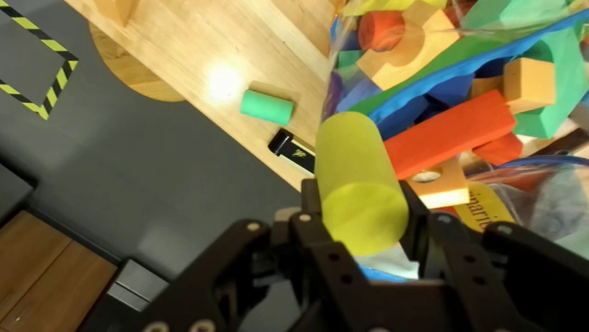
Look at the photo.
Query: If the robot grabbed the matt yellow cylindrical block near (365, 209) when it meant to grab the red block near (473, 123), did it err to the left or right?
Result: left
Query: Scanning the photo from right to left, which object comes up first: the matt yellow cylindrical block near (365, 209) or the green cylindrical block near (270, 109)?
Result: the matt yellow cylindrical block
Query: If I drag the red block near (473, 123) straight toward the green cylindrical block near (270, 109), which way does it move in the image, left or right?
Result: left
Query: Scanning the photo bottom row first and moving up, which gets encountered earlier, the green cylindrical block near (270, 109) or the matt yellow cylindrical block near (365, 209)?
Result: the matt yellow cylindrical block
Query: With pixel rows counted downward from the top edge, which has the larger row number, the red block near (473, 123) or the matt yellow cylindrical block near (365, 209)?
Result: the matt yellow cylindrical block
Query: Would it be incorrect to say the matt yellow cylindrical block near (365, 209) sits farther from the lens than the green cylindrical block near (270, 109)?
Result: yes
